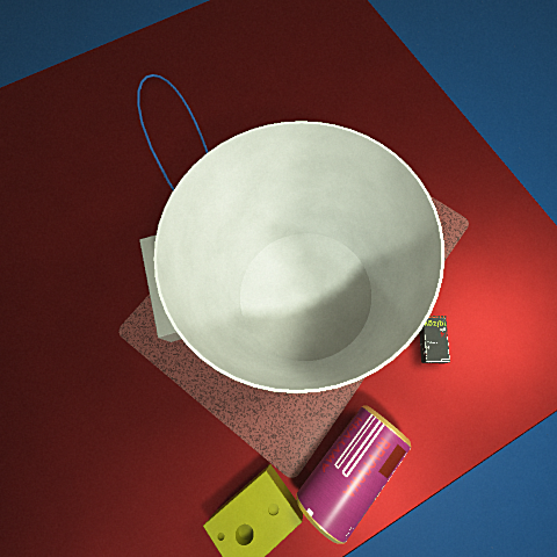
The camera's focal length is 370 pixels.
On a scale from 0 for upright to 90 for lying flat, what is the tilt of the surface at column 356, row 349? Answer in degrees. 16
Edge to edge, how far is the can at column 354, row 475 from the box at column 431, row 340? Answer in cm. 8.4
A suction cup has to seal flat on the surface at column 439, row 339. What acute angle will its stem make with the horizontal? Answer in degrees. 90
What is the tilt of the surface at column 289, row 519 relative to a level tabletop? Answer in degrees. 1
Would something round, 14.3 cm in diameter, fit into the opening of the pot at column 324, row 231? Yes.
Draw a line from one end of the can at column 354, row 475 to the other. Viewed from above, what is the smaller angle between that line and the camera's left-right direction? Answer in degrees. 49
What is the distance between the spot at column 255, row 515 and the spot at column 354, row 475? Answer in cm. 11.3
